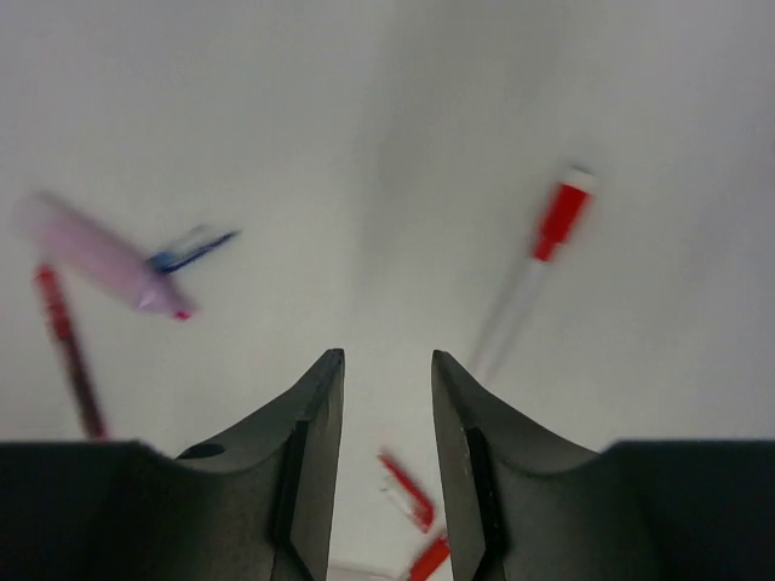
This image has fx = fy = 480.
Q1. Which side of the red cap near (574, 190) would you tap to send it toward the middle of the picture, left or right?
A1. right

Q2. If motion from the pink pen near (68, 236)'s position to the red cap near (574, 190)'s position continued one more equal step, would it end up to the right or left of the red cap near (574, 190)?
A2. right

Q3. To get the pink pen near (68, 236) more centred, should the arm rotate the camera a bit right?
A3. no

